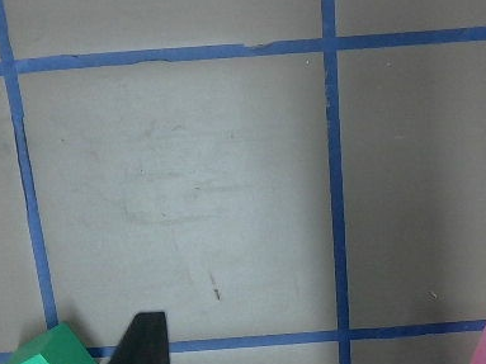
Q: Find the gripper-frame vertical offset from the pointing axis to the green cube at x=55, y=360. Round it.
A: down 16 cm
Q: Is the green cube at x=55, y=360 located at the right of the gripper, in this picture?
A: no
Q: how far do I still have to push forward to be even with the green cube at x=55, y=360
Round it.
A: 26 cm
